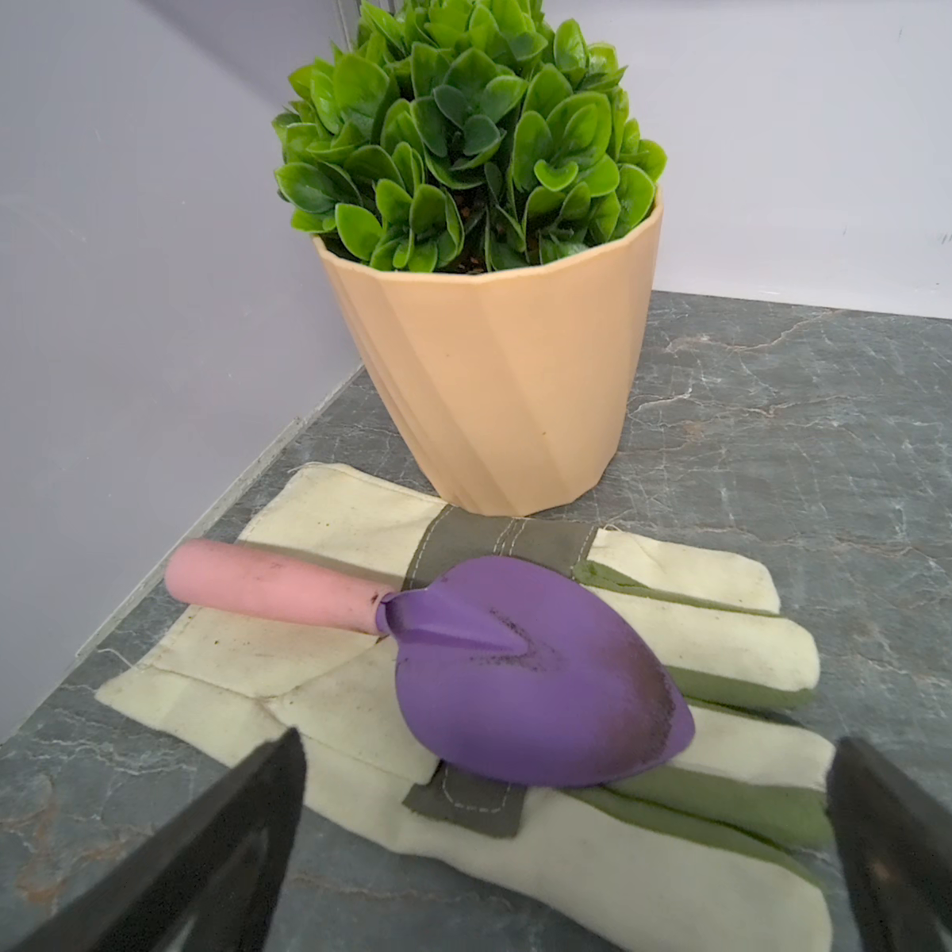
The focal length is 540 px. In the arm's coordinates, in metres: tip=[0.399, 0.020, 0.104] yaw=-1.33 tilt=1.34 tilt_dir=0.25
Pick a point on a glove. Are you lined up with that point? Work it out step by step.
Glove: pixel (647, 865)
Spot straight below the gripper: (561, 915)
Error right in the picture ≈ 0.025 m
Error up in the picture ≈ 0.009 m
Picture right, in the arm's axes = (cos(yaw), sin(yaw)) = (cos(-1.33), sin(-1.33)) = (0.238, -0.971)
Picture up, in the arm's axes = (-sin(yaw), cos(yaw)) = (0.971, 0.238)
Move = error right × picture right + error up × picture up = 0.025 × (0.238, -0.971) + 0.009 × (0.971, 0.238) = (0.015, -0.022) m
Target = tip + move = (0.399, 0.020) + (0.015, -0.022) = (0.414, -0.002) m
Length of the move = √(0.015² + (-0.022)²) = 0.027 m
Lined up (within 0.02 m)? 0.027 ≥ 0.02, so no
